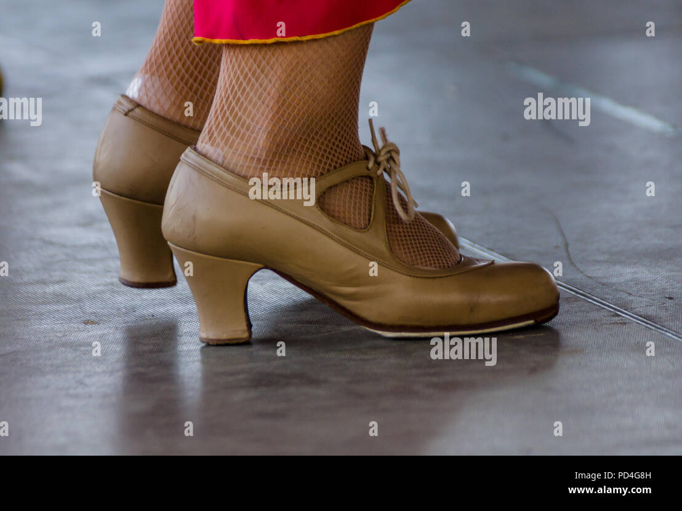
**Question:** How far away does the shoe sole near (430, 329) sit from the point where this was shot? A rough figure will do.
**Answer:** about 0.95 m

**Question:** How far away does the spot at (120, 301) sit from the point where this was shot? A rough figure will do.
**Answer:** about 1.03 m

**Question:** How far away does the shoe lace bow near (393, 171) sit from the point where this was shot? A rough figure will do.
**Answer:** about 0.96 m

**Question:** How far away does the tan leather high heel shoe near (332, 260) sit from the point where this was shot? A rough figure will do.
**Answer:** about 0.94 m

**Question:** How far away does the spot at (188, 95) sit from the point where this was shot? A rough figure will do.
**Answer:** about 1.03 m

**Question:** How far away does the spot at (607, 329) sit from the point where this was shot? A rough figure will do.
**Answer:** about 0.96 m

